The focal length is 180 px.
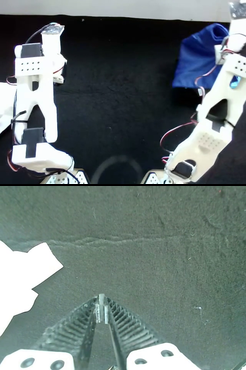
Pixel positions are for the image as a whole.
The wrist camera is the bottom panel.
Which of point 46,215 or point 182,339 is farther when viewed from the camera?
point 182,339

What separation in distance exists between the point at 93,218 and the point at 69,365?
16.4cm

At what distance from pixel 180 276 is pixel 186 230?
0.060 metres

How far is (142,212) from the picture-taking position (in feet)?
0.661

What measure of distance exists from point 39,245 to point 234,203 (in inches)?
9.06

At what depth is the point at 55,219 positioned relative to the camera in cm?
19.5

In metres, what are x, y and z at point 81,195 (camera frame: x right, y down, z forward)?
(-0.044, -0.089, 0.188)

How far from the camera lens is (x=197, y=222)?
208 millimetres

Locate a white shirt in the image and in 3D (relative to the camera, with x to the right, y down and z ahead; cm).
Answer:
[19, 278], at (-12.9, 0.0, 21.7)

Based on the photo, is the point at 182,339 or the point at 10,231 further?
the point at 182,339

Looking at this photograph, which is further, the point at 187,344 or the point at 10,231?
the point at 187,344

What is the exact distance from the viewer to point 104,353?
0.270m

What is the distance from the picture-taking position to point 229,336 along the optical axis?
270 mm

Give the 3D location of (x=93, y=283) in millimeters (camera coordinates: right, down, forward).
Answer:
(-39, 7, 228)

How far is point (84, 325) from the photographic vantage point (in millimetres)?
98

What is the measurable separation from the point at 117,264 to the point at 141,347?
0.148 meters

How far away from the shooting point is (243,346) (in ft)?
0.911

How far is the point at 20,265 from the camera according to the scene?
21.1 centimetres
